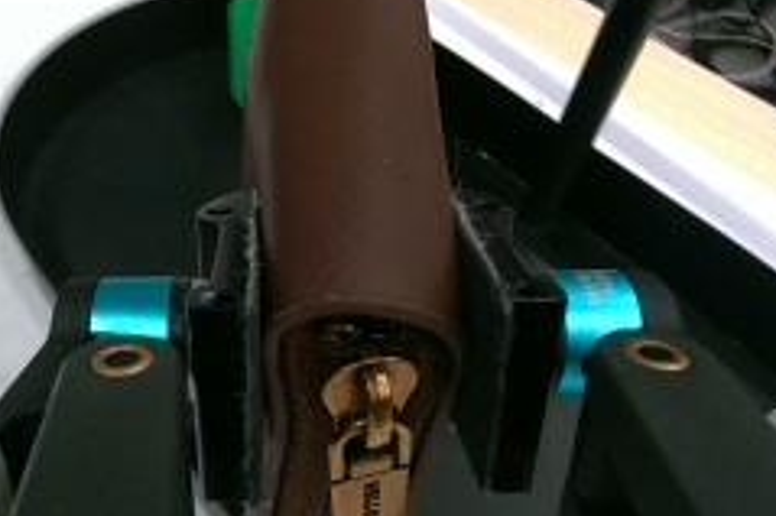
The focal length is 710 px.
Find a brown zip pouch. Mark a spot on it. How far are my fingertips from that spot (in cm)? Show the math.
Where the fingertips would meet: pixel (347, 329), depth ≈ 11.2 cm
Brown zip pouch: pixel (345, 176), depth ≈ 9.6 cm
Forward = object depth - fingertip depth = 9.6 - 11.2 = -1.6 cm
Right of the fingertips ≈ -0.1 cm
Down from the fingertips ≈ -2.2 cm
Total distance = √(forward² + right² + down²) = √((-1.6)² + (-0.1)² + (-2.2)²) = 2.7 cm
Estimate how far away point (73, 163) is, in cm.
24.9
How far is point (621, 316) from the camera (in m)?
0.082
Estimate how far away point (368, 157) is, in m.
0.097
